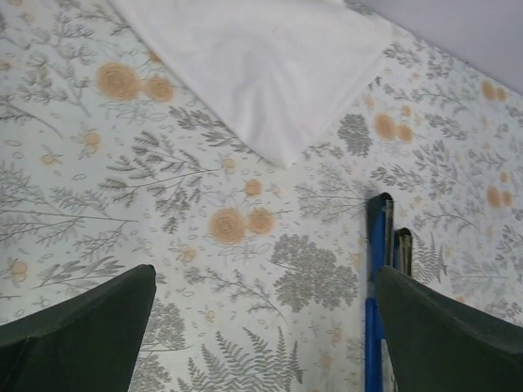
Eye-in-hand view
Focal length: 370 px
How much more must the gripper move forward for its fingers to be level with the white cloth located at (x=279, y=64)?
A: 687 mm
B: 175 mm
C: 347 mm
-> C
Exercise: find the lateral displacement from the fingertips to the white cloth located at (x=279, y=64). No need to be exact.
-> right: 14 mm
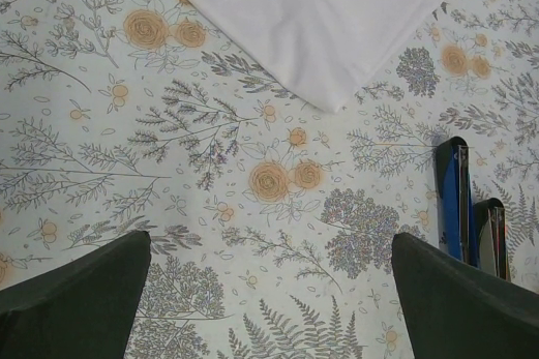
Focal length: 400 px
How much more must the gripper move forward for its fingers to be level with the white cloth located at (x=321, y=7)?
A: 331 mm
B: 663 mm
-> A
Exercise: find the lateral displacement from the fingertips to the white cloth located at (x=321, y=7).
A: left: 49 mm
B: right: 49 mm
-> B
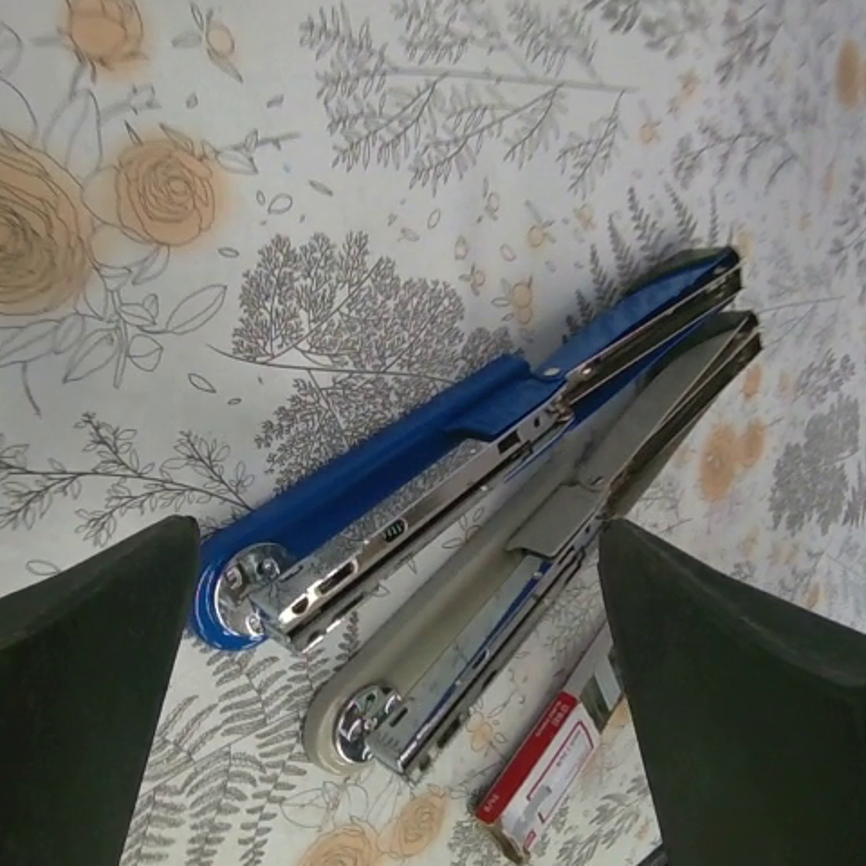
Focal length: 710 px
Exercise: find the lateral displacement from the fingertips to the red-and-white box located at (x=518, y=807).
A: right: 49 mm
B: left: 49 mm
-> A
